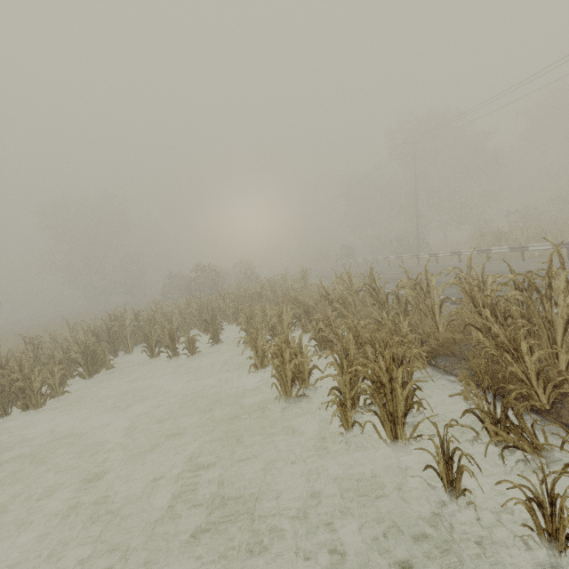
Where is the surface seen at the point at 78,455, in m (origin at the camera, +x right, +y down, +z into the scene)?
(-4.58, 3.81, 6.33)

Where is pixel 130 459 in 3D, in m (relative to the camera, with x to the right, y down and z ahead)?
(-3.16, 3.58, 5.82)

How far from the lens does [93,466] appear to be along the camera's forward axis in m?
5.82

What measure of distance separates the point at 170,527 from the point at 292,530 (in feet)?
5.89

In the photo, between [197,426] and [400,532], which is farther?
[197,426]

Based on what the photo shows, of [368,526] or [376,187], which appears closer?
[368,526]

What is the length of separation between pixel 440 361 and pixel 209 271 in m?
24.7

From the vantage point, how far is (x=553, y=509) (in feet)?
8.12

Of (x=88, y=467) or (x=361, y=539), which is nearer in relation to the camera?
(x=361, y=539)

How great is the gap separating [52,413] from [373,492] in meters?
9.33

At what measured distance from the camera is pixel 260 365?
25.7 ft

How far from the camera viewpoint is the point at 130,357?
492 inches

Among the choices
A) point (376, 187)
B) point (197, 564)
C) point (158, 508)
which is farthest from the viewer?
point (376, 187)

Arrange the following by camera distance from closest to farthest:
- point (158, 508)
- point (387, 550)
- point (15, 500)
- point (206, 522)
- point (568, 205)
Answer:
point (387, 550), point (206, 522), point (158, 508), point (15, 500), point (568, 205)

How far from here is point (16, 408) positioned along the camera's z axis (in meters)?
8.88

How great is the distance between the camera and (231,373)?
945 centimetres

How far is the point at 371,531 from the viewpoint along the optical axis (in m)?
3.44

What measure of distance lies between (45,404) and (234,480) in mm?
7170

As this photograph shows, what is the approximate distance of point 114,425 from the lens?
24.3 feet

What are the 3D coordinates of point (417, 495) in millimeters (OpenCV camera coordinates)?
(1768, 2809, 3785)

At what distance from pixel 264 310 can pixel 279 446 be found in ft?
21.1
